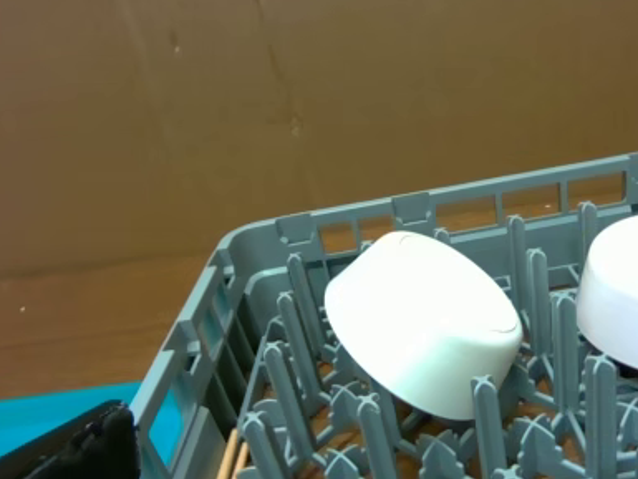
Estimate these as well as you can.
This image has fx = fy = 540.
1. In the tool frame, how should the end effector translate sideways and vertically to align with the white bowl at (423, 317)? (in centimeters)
Move 1.5 centimeters right and 7.8 centimeters down.
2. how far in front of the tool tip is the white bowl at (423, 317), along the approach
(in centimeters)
Looks like 15.6 centimeters.
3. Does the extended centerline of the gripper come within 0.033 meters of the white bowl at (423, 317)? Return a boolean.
false
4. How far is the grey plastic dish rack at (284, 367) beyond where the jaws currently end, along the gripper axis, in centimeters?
It's 16.2 centimeters.
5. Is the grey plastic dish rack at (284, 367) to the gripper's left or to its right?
That's left.
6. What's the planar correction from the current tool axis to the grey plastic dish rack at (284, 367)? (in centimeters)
Shift 5.8 centimeters left and 11.4 centimeters down.
